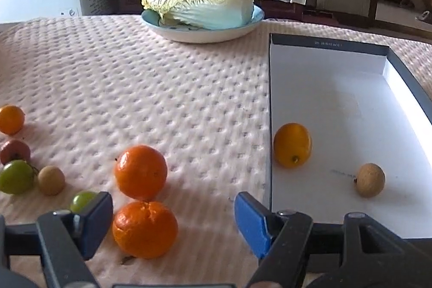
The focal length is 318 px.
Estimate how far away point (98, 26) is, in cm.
57.3
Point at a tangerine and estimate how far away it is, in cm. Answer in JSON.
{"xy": [146, 229], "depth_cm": 17.7}
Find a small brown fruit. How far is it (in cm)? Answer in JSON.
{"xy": [370, 179], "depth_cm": 19.9}
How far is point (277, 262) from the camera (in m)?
0.065
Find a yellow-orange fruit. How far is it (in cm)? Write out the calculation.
Pixel: (293, 144)
Endpoints: (292, 122), (292, 169)
Apparent size = 169 - 122 = 47 px
Physical size: about 3.6 cm
Distance = focal length * physical size / apparent size = 318 * 3.6 / 47 = 24.4 cm
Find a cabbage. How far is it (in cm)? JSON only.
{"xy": [199, 2], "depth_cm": 46.5}
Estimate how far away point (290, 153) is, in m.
0.229
